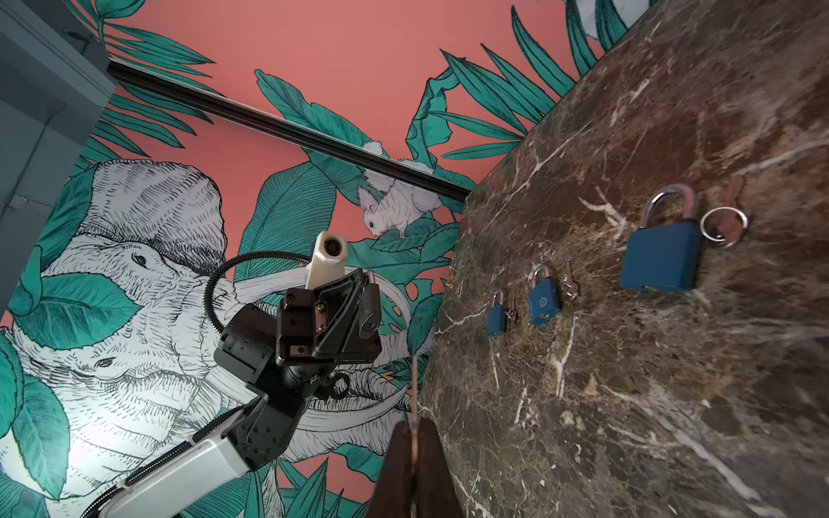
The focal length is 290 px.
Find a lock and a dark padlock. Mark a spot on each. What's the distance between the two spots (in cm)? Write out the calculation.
Lock: at (663, 249), depth: about 18.8 cm
Dark padlock: at (496, 315), depth: about 39.9 cm
Offset across the image: about 8.6 cm
Depth offset = 39.9 - 18.8 = 21.1 cm
Straight-line distance = sqrt(offset across the image^2 + depth offset^2) = sqrt(8.6^2 + 21.1^2) = 22.8 cm
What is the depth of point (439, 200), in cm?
83.7
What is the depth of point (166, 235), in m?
0.700
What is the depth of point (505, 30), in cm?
38.7
